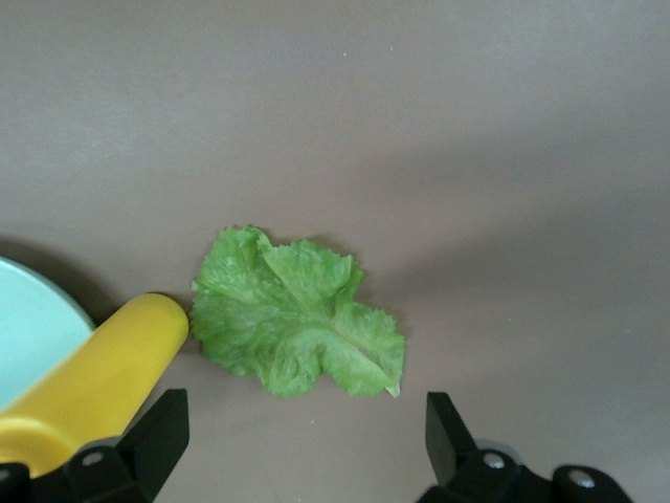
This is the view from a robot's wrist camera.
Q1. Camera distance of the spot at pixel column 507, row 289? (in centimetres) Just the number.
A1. 29.0

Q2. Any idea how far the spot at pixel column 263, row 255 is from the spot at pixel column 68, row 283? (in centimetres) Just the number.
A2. 14.0

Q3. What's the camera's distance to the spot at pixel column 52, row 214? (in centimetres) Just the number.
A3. 26.4

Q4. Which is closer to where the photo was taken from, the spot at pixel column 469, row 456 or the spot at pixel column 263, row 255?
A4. spot at pixel column 469, row 456

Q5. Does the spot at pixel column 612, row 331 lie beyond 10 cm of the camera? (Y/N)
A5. Y

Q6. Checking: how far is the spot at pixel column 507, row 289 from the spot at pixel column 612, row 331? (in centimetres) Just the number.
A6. 9.3

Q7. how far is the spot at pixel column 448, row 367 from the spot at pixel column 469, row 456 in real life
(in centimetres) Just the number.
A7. 20.5

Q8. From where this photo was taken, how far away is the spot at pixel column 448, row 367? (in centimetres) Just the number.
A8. 30.7

